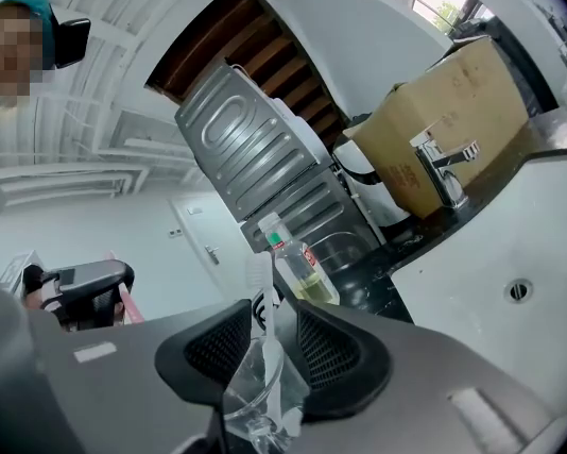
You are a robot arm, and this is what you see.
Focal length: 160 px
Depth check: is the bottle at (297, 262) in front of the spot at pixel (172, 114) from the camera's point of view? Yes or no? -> yes
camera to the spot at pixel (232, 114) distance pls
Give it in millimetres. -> 653 mm
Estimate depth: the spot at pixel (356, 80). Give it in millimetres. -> 1070 mm
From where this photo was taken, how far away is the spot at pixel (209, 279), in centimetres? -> 203.7 cm
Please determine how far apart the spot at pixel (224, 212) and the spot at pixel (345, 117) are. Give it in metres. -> 2.618 m
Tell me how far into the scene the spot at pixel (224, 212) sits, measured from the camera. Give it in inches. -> 118.3 in
